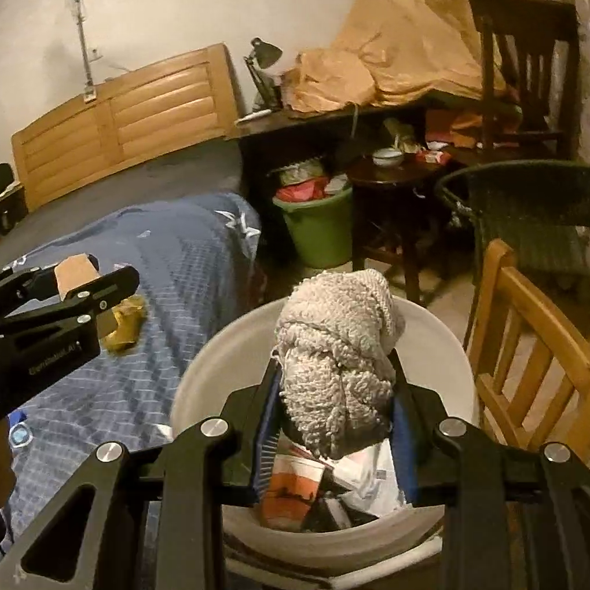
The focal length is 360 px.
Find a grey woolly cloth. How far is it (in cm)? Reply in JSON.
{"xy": [340, 355], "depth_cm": 10.1}
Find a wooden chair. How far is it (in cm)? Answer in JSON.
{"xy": [537, 355], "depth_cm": 33.8}
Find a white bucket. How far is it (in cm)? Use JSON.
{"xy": [219, 373], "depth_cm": 32.5}
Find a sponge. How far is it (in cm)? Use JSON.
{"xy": [77, 271], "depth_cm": 17.8}
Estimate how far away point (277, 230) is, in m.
1.46
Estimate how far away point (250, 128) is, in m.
1.36
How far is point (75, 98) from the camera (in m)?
1.49
